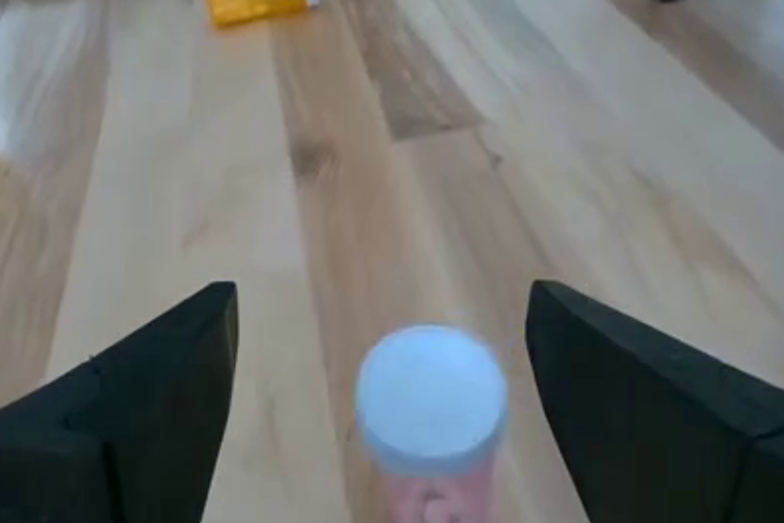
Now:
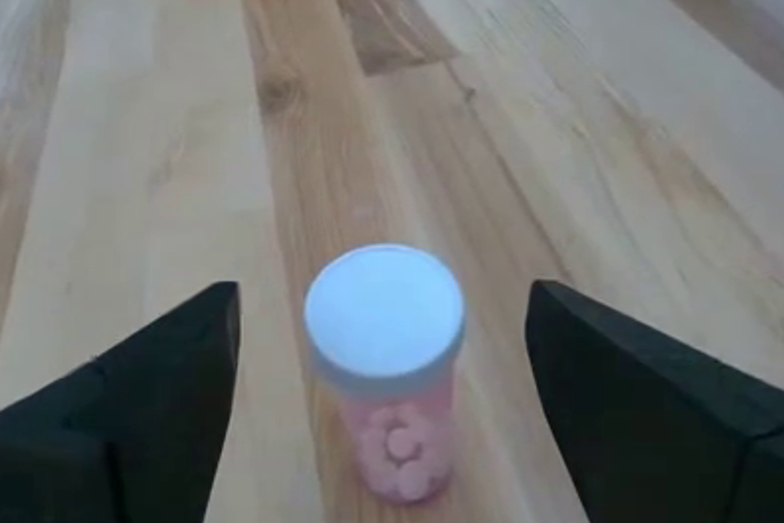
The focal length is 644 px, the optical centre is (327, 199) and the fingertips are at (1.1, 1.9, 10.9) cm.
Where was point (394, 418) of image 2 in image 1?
[431, 489]
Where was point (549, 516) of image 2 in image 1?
out of view
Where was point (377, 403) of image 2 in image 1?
[417, 478]
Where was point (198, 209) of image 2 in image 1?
[234, 268]
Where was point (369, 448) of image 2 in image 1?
[408, 520]
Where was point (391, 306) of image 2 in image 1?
[435, 388]
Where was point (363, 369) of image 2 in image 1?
[408, 451]
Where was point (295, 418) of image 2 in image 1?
[332, 480]
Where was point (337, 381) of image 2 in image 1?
[383, 460]
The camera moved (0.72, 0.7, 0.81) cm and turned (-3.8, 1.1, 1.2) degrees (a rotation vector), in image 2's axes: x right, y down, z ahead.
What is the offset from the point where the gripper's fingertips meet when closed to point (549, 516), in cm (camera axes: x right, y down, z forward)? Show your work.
Same point in image 1: out of view, so can't triangulate
Depth by eye ~ 13.8 cm
Right of the camera = (x - centre x) * depth / focal length = (549 - 327) * 13.8 / 644 = 4.8 cm
Down from the camera = (y - centre y) * depth / focal length = (516 - 199) * 13.8 / 644 = 6.8 cm
From the fingertips = (right, down, depth) - fingertips = (4.8, 6.8, 13.8) - (1.1, 1.9, 10.9) = (3.7, 4.9, 2.9) cm
Between the fingers? no
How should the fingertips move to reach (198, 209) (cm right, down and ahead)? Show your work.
Same point in image 1: (234, 268)
Lens distortion: small
With the camera's turn undone = (234, 268) rotated by (3.8, -1.1, -1.2) degrees = (223, 227)
Parallax in x = 223 - 198 = 25 px
Pixels from centre = 223 - 327 = -104 px
Depth = (focal length * move right - pixels from centre * move ahead) / parallax = (644 * 0.72 - (-104) * 0.81) / 25 = (463.68 - (-84.24)) / 25 = 547.92 / 25 = 21.9 cm
Right of the camera = (x - centre x) * depth / focal length = (198 - 327) * 21.9 / 644 = -4.4 cm
Down from the camera = (y - centre y) * depth / focal length = (209 - 199) * 21.9 / 644 = 0.3 cm
From the fingertips = (right, down, depth) - fingertips = (-4.4, 0.3, 21.9) - (1.1, 1.9, 10.9) = (-5.5, -1.6, 11.0) cm
Between the fingers? no
